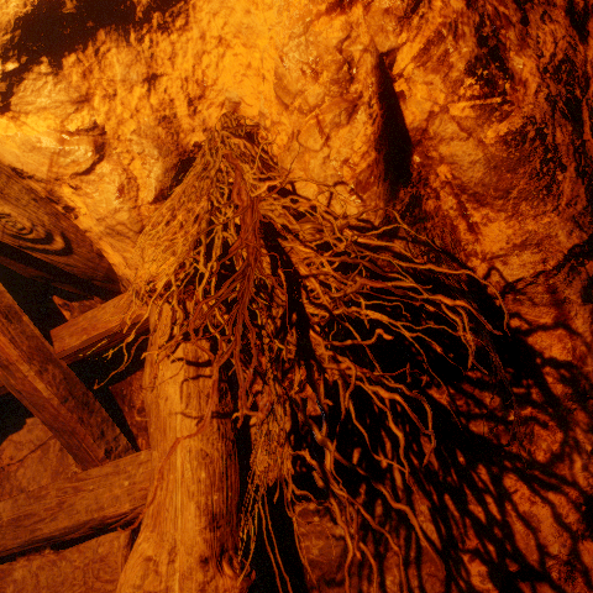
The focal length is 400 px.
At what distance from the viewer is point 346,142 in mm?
1236

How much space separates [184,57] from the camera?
1.38 meters

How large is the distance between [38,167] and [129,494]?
1.32 metres

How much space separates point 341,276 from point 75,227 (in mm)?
1298

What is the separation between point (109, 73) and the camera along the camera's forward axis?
1.29 metres

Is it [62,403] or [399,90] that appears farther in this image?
[62,403]

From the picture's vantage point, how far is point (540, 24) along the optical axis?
47.7 inches

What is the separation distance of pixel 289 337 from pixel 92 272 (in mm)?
1189

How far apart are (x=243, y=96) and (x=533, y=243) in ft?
3.69

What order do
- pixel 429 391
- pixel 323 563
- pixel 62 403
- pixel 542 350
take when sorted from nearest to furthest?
pixel 542 350 < pixel 429 391 < pixel 323 563 < pixel 62 403

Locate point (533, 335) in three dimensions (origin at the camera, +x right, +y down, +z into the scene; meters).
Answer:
(0.73, 0.12, 1.22)

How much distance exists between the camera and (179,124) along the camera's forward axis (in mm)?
1489

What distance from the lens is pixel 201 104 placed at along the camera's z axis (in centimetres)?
150

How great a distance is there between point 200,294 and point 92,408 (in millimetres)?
1312

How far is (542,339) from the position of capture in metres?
1.20

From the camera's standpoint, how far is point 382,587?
4.75ft

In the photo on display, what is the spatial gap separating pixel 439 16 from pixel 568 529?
5.01ft

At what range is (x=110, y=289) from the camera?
1.94 meters

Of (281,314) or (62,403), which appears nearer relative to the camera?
(281,314)

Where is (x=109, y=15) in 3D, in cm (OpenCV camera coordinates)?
(-59, -89, 122)

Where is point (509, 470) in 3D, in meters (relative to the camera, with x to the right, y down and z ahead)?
(0.67, 0.54, 1.26)

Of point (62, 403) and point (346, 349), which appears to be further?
point (62, 403)

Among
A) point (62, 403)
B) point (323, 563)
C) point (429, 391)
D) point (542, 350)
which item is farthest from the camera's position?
point (62, 403)
